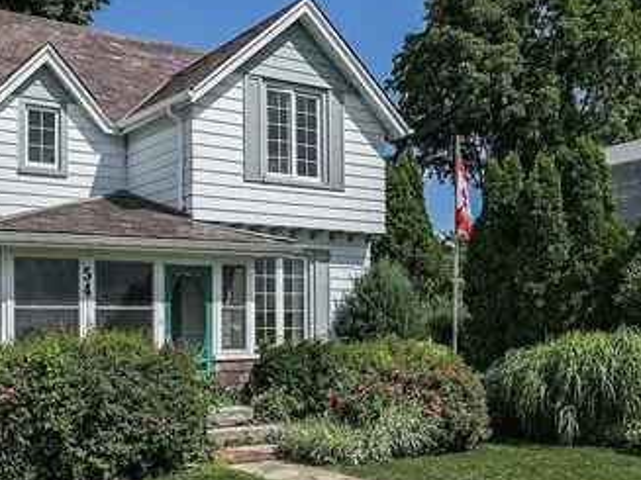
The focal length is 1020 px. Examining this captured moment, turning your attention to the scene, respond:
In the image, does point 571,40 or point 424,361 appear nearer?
point 424,361

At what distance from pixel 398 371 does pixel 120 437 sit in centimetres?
416

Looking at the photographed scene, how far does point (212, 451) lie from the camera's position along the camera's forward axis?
39.7 feet

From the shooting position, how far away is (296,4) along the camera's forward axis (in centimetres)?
1872

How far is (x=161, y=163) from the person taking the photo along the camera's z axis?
60.8ft

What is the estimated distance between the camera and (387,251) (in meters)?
26.8

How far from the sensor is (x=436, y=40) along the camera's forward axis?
37010 mm

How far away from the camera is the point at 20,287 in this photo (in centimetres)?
1559

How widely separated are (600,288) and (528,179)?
2.40 m

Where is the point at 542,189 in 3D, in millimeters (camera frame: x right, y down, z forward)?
(4026, -932, 18841)

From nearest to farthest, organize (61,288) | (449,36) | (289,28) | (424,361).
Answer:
(424,361) < (61,288) < (289,28) < (449,36)

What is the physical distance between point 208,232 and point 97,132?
3669 mm

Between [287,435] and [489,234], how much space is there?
8.65 metres

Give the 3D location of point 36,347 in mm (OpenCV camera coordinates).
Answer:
(-2982, 1131, 10580)

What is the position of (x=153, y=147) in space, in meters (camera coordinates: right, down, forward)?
(-3.09, -1.71, 18.75)

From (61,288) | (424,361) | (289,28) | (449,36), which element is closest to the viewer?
(424,361)

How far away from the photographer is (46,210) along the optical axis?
1742 cm

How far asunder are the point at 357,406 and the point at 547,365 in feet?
9.86

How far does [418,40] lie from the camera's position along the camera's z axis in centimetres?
3817

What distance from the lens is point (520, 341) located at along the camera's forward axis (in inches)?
761

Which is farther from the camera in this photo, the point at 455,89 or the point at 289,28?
the point at 455,89

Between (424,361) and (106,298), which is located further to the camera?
(106,298)

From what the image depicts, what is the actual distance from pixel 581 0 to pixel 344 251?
21.6m
